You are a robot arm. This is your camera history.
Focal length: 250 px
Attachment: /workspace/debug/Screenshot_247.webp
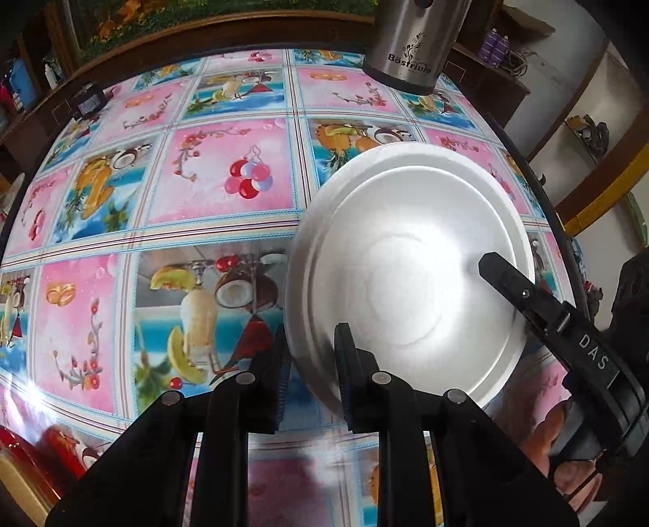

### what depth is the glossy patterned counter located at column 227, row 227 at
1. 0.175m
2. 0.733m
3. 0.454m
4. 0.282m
1

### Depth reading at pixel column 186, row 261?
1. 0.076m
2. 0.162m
2

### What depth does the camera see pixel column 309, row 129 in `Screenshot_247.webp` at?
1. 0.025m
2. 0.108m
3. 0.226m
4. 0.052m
3

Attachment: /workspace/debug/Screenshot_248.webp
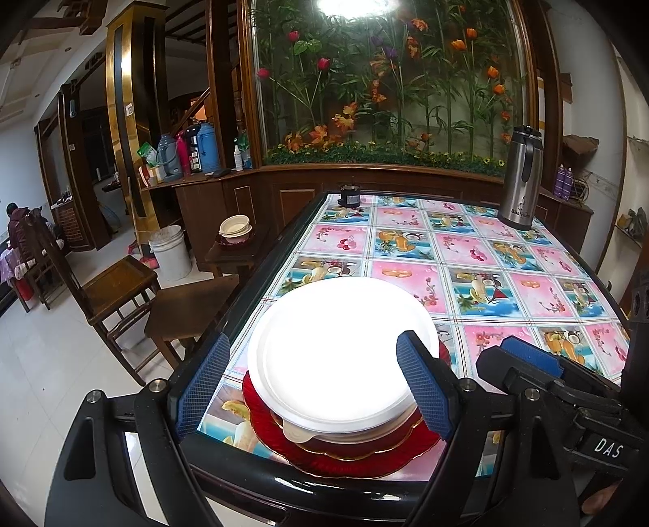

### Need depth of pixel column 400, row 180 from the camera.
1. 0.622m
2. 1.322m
2

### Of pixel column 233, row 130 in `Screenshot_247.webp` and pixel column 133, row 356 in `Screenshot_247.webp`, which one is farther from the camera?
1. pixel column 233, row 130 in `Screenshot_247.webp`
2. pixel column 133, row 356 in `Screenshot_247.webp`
1

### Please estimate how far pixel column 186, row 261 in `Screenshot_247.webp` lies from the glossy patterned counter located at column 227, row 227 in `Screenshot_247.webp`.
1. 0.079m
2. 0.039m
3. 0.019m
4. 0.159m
2

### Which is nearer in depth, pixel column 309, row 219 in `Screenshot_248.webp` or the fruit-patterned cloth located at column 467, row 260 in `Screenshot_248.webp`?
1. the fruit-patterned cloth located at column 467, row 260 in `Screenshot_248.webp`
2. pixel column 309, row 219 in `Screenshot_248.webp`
1

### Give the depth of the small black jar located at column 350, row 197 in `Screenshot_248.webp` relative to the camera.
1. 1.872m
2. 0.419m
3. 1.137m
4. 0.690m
4

